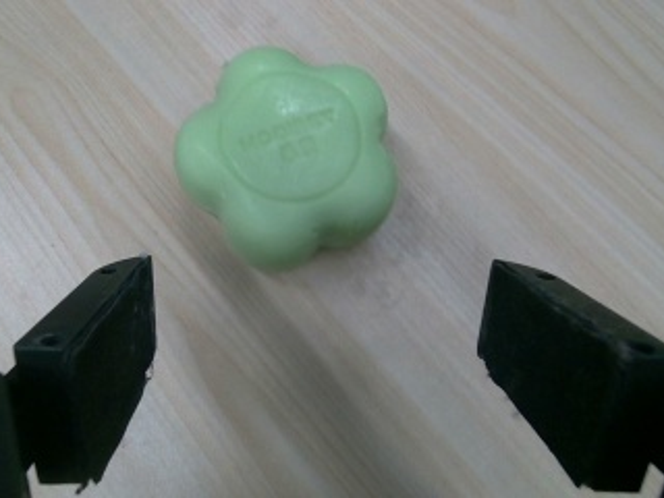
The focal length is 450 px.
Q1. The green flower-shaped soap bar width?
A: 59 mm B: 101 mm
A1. A

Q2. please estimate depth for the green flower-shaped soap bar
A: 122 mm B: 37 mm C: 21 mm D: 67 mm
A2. A

